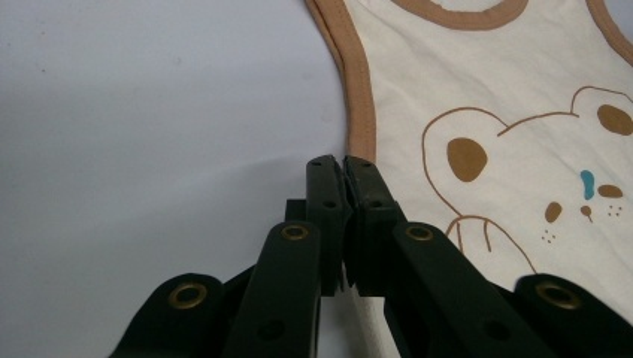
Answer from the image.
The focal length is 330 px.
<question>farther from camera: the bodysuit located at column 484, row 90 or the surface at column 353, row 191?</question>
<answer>Farther: the bodysuit located at column 484, row 90</answer>
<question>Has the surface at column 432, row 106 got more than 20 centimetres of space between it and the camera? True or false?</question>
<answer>False.</answer>
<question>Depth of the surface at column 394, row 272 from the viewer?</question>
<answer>7.4 centimetres, roughly.</answer>
